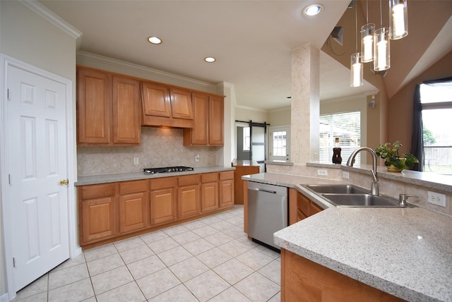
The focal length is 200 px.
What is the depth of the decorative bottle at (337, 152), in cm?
251.4
